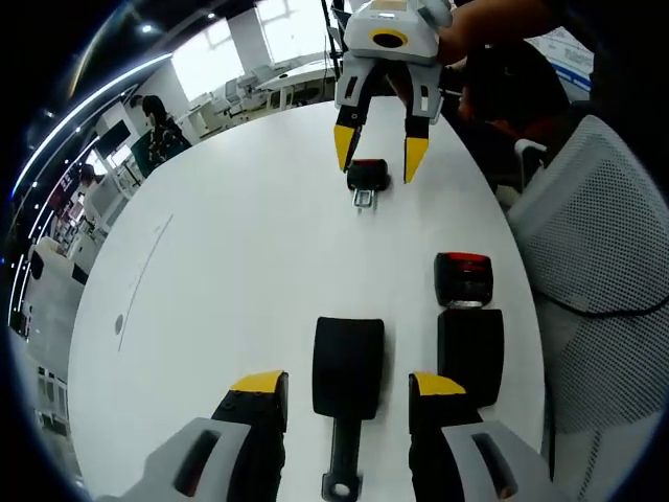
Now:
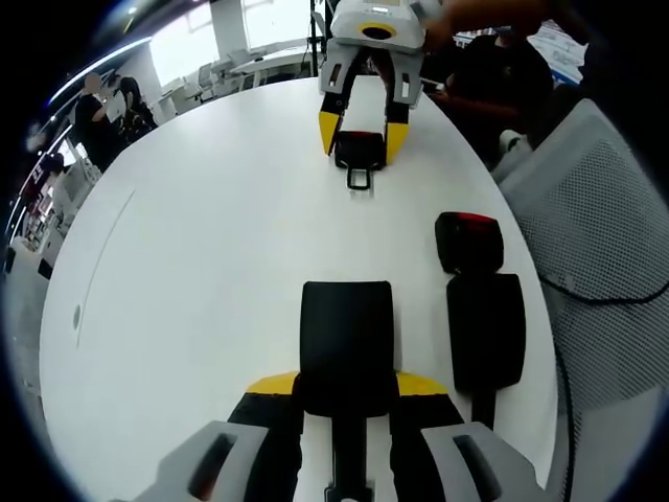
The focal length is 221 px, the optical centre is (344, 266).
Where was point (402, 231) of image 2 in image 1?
[406, 266]
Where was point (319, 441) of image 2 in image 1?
[322, 435]
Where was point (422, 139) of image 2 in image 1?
[437, 164]
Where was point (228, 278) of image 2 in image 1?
[259, 302]
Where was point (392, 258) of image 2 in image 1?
[394, 291]
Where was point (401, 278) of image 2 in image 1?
[401, 309]
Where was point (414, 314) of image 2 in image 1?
[408, 340]
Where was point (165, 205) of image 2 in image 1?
[202, 230]
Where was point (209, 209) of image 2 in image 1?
[242, 239]
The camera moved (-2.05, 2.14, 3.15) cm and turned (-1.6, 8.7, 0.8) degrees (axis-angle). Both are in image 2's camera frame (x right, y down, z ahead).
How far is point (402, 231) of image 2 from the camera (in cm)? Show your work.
Same point in image 1: (406, 266)
Lens distortion: small
With the camera's turn undone = (406, 266) rotated by (1.6, -8.7, -0.8) degrees = (371, 259)
Parallax in x = 371 - 402 = -31 px
Pixels from centre = 371 - 344 = 27 px
Depth = (focal length * move right - pixels from centre * move ahead) / parallax = (221 * (-2.05) - 27 * 3.15) / (-31) = (-453.05 - 85.05) / (-31) = -538.1 / (-31) = 17.4 cm
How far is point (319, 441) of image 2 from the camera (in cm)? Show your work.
Same point in image 1: (322, 435)
Lens distortion: too large to triangulate
Depth by eye ~ 10.3 cm
